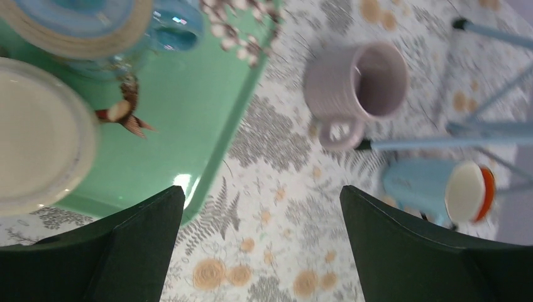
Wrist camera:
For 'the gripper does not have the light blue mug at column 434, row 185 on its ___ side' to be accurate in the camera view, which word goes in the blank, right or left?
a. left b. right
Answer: a
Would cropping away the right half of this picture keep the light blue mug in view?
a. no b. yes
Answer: a
